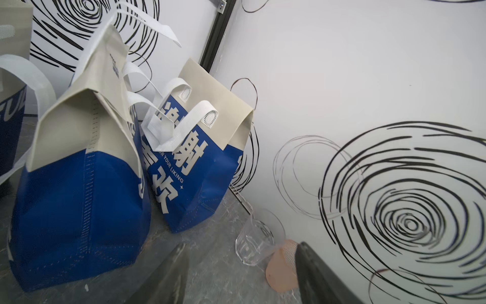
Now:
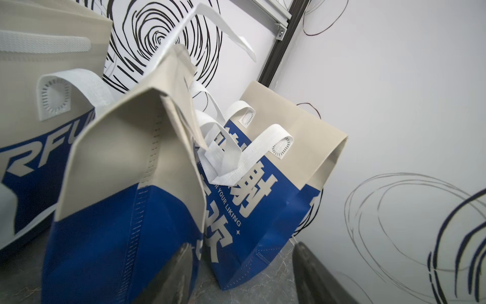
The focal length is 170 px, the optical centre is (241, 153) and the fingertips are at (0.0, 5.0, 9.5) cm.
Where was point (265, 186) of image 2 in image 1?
[199, 150]
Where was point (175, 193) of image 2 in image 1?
[117, 156]
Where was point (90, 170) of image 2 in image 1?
[50, 139]
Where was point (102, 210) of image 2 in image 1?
[61, 167]
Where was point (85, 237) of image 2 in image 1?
[50, 187]
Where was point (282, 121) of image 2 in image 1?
[211, 97]
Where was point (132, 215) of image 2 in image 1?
[84, 173]
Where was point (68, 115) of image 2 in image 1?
[2, 96]
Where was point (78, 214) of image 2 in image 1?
[44, 167]
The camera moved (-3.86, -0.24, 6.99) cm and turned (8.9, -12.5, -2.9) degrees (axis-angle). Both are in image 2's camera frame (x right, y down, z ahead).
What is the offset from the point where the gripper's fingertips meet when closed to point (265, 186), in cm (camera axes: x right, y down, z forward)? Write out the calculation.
In image 1: (199, 150)
Lens distortion: small
Without the rotation = (199, 150) rotated by (-8.9, 12.5, 2.9) degrees = (236, 175)
Shift in x = 236 - 265 = -29 px
Pixels from centre = 236 - 241 = -5 px
Depth = (focal length × move right - pixels from centre × move ahead) / shift = (170 × (-3.86) - (-5) × 6.99) / (-29) = (-656.2 - (-34.95)) / (-29) = -621.25 / (-29) = 21.4 cm
Right of the camera ≈ 3.0 cm
Down from the camera ≈ 3.9 cm
Offset = (right, down, depth) - fingertips = (3.0, 3.9, 21.4) - (0.0, 5.0, 9.5) = (3.0, -1.1, 11.9) cm
Would the fingertips close on that exact spot? no
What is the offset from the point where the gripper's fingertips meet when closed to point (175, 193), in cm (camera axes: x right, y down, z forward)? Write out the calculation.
In image 1: (117, 156)
Lens distortion: small, but non-square pixels can throw off triangulation
Estimated depth ≈ 11.5 cm
Right of the camera ≈ -4.5 cm
Down from the camera ≈ 2.5 cm
Offset = (right, down, depth) - fingertips = (-4.5, 2.5, 11.5) - (0.0, 5.0, 9.5) = (-4.5, -2.5, 2.0) cm
Would the fingertips close on that exact spot? no
